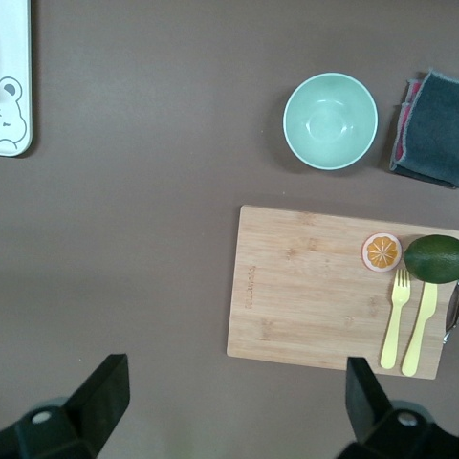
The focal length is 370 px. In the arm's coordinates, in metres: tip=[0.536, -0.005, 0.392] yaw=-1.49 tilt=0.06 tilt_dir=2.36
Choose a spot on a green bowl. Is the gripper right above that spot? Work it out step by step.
Green bowl: at (330, 112)
Going straight down, the gripper lands at: (267, 231)
Gap right in the image ~ 0.089 m
Gap up in the image ~ 0.165 m
Image right, in the arm's axes = (cos(yaw), sin(yaw)) = (cos(-1.49), sin(-1.49)) = (0.081, -0.997)
Image up, in the arm's axes = (-sin(yaw), cos(yaw)) = (0.997, 0.081)
Move = gap right * image right + gap up * image up = 0.089 * (0.081, -0.997) + 0.165 * (0.997, 0.081) = (0.172, -0.075) m
New position = tip + move = (0.536, -0.005) + (0.172, -0.075) = (0.708, -0.080) m
Distance to move = sqrt(0.172**2 + (-0.075)**2) = 0.188 m
Lined up (within 0.02 m)? 0.188 >= 0.02, so no
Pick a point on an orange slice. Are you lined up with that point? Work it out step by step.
Orange slice: at (382, 251)
Going straight down, the gripper lands at: (267, 231)
Gap right in the image ~ 0.166 m
Gap up in the image ~ -0.030 m
Image right, in the arm's axes = (cos(yaw), sin(yaw)) = (cos(-1.49), sin(-1.49)) = (0.081, -0.997)
Image up, in the arm's axes = (-sin(yaw), cos(yaw)) = (0.997, 0.081)
Move = gap right * image right + gap up * image up = 0.166 * (0.081, -0.997) + (-0.030) * (0.997, 0.081) = (-0.016, -0.168) m
New position = tip + move = (0.536, -0.005) + (-0.016, -0.168) = (0.520, -0.173) m
Distance to move = sqrt((-0.016)**2 + (-0.168)**2) = 0.169 m
Lined up (within 0.02 m)? 0.169 >= 0.02, so no
